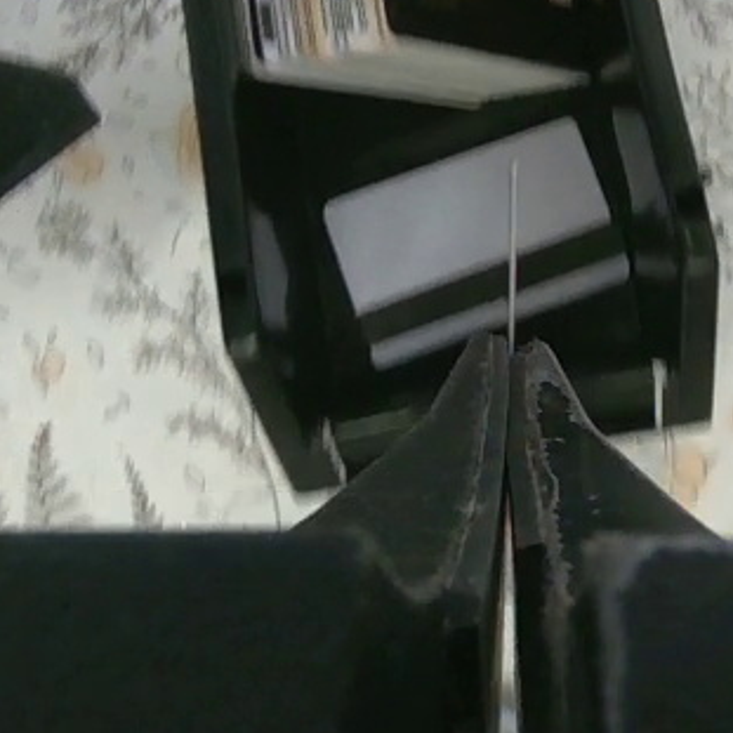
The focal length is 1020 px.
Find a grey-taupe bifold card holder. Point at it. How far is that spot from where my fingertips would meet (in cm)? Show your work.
Where the fingertips would meet: at (511, 365), depth ≈ 14.9 cm
Grey-taupe bifold card holder: at (453, 175), depth ≈ 32.6 cm
Forward = object depth − fingertip depth = 32.6 − 14.9 = 17.7 cm
Right of the fingertips ≈ -1.9 cm
Down from the fingertips ≈ -3.9 cm
Straight-line distance = √(forward² + right² + down²) = √(17.7² + (-1.9)² + (-3.9)²) = 18.2 cm
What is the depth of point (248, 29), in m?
0.268
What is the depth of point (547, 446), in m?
0.101
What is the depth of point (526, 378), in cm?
12.5
